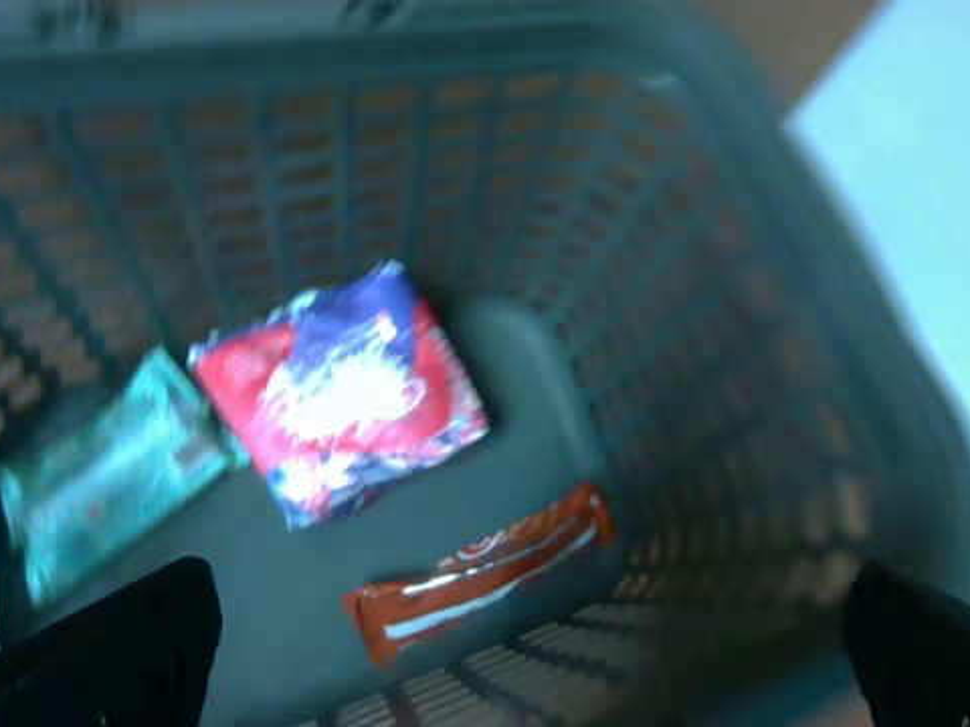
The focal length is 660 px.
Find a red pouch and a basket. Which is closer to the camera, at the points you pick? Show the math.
Red pouch: at (407, 612), depth ≈ 39.0 cm
Basket: at (528, 148), depth ≈ 33.8 cm
Depths: 33.8 < 39.0
Closer: basket
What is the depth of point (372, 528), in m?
0.410
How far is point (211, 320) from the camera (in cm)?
38.0
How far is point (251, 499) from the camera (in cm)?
40.1
